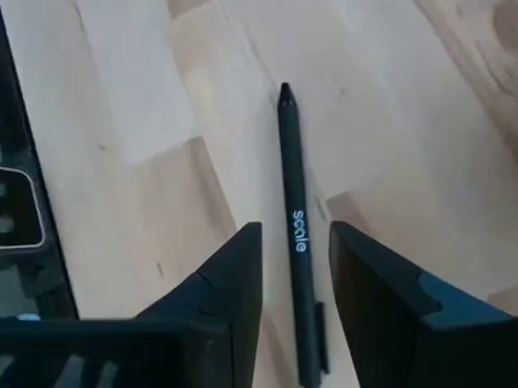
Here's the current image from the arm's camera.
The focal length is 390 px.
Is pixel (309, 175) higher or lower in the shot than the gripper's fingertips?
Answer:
higher
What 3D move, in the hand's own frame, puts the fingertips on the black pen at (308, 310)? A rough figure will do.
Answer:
1 cm right; 6 cm down; 4 cm forward
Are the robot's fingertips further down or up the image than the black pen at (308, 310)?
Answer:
up
